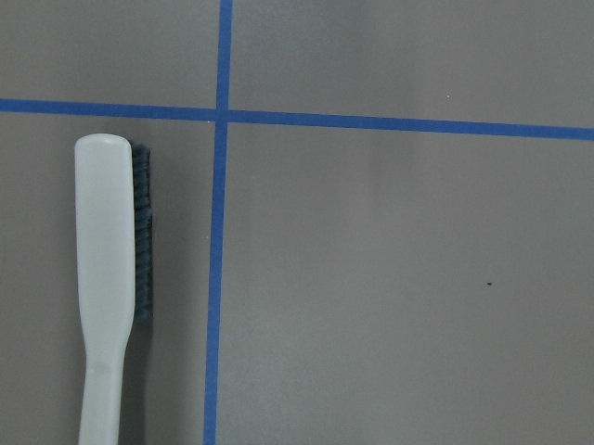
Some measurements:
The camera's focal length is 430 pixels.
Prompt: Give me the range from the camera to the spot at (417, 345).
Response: The spot at (417, 345) sits about 36.4 centimeters away.

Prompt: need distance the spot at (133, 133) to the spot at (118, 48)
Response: Best guess: 6.9 centimeters.

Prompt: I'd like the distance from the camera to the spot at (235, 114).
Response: Approximately 35.1 centimeters.

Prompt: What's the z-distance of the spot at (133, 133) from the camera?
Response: Looks like 34.7 centimeters.

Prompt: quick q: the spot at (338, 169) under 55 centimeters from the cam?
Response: yep

